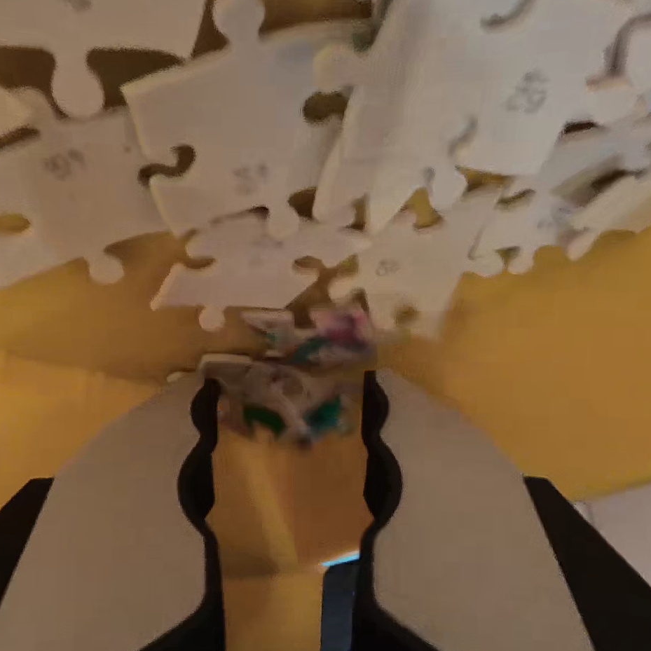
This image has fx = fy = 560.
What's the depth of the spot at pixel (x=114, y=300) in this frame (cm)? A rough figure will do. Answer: 11
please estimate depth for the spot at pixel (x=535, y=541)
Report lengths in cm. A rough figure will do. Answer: 8
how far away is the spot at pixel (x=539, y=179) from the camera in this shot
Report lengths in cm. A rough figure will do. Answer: 10
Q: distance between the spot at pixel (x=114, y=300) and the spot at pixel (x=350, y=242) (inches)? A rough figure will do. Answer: 2
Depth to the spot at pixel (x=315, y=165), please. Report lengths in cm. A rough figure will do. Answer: 8
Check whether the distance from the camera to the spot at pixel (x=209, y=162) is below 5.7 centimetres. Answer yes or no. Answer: No.
